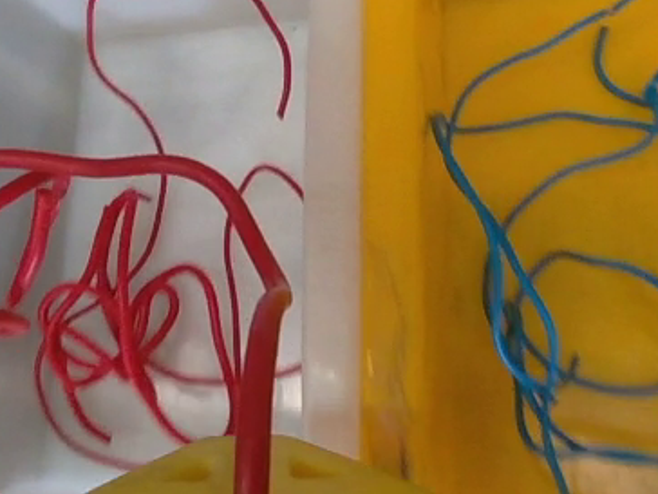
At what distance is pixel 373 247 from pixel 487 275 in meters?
0.08

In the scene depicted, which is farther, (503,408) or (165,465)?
(503,408)

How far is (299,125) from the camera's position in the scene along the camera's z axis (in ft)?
0.69

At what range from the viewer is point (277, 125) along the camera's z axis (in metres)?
0.21

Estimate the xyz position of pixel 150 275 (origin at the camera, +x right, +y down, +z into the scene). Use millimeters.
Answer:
(-56, 9, 216)

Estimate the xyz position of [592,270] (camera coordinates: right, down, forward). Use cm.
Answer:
(6.6, 0.6, 18.8)

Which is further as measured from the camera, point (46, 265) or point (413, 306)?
point (46, 265)

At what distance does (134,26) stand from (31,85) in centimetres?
3.7

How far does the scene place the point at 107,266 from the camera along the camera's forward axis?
206 mm

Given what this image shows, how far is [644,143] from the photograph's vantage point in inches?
7.44

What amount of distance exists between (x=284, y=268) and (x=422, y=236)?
84mm

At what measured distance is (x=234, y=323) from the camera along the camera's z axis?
208 mm

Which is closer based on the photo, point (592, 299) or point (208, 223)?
point (592, 299)

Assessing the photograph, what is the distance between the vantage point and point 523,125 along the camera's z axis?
0.20 metres

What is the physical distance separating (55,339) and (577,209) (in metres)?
0.15

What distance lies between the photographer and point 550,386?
0.18 m

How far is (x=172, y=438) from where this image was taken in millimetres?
207

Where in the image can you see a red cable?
(107, 167)
